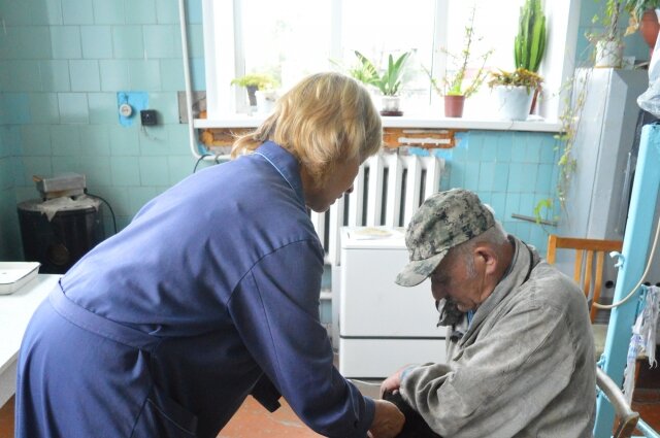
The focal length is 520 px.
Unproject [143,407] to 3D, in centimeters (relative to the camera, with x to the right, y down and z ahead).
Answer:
(-37, 37, 103)

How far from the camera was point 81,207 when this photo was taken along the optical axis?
2.77m

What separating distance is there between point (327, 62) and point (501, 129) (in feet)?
3.62

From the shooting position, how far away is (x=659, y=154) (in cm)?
159

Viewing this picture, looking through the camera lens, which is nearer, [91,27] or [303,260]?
[303,260]

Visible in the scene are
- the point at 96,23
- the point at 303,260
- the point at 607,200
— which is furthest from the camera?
the point at 96,23

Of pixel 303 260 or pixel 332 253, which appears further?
pixel 332 253

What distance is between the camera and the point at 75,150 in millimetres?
3049

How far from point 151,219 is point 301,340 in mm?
385

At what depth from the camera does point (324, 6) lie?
3119mm

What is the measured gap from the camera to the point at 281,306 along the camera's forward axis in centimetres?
94

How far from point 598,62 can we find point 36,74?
2.95m

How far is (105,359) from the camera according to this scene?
101 centimetres

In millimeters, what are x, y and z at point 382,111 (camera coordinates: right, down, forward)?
(309, -636, 3105)

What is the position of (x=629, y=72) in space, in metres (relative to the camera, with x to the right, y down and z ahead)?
(1.28, -0.63, 2.24)

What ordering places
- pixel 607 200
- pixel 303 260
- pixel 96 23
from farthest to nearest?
pixel 96 23 > pixel 607 200 > pixel 303 260

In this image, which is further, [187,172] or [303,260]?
[187,172]

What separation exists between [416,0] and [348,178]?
232 cm

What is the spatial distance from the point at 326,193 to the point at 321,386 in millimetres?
416

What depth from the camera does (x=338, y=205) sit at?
9.80 ft

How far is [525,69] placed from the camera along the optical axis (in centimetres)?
302

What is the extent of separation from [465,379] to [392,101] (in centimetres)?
220

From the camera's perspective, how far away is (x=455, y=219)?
1170 millimetres
